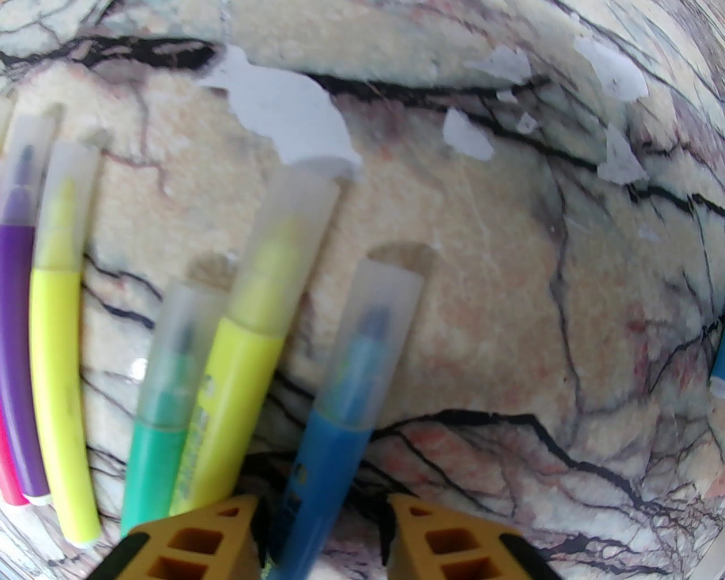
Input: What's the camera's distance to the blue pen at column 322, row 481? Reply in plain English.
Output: Looking through the camera, the blue pen at column 322, row 481 is about 7.9 cm away.
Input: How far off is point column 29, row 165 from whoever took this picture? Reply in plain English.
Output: Seen from the camera, point column 29, row 165 lies at a depth of 8.4 cm.
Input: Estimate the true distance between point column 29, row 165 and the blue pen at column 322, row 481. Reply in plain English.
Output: Taking depth into account, point column 29, row 165 and the blue pen at column 322, row 481 are 12.3 cm apart.
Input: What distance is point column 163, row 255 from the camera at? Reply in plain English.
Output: The distance between the camera and point column 163, row 255 comes out to 9.1 cm.
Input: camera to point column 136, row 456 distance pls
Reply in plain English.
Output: Looking through the camera, point column 136, row 456 is about 8.3 cm away.
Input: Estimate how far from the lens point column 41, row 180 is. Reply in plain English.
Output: The camera is separated from point column 41, row 180 by 8.8 cm.
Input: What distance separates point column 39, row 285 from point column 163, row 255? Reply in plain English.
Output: The segment joining point column 39, row 285 and point column 163, row 255 has a length of 3.8 cm.
